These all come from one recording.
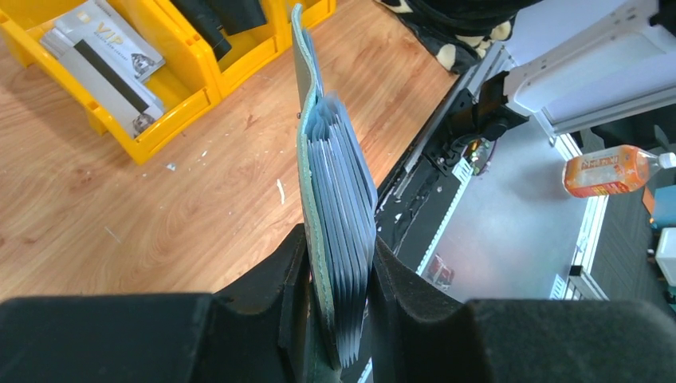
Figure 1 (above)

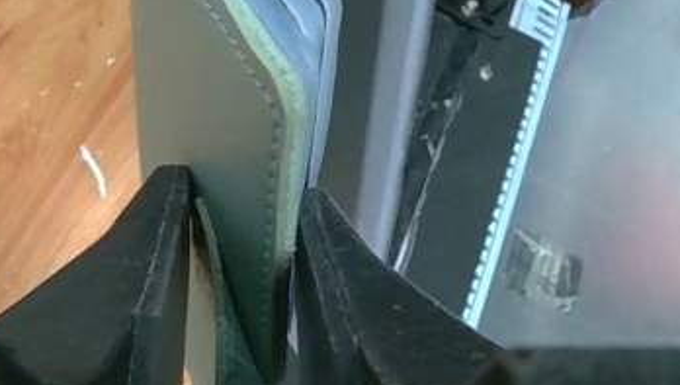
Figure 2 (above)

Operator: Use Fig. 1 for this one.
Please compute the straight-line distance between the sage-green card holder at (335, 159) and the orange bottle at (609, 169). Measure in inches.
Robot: 34.7
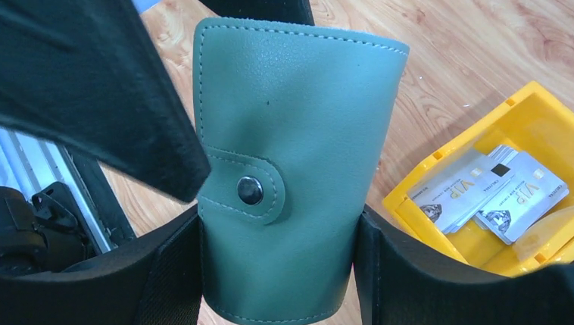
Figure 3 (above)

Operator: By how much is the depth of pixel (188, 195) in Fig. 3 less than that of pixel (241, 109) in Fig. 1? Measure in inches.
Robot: 15.1
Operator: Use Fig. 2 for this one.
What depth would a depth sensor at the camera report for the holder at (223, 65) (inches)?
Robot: 4.7
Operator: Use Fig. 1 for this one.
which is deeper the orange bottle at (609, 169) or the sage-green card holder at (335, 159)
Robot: orange bottle
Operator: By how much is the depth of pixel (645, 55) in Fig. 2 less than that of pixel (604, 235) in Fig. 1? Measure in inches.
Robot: 82.1
